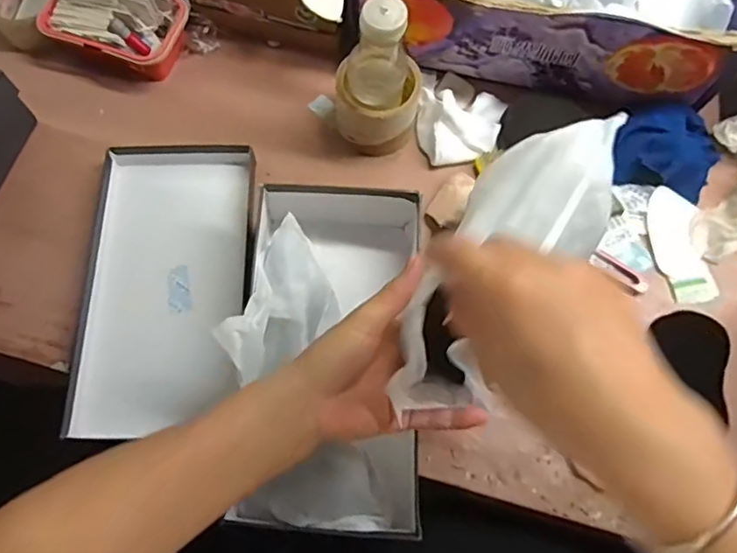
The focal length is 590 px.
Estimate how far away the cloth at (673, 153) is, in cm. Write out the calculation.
Opposite edges: (612, 155), (720, 155)
Physical span ≈ 11.6 cm
Span in pixels = 720 - 612 = 108 px
Distance from the camera = focal length * physical span / span in pixels = 590 * 11.6 / 108 = 63.4 cm
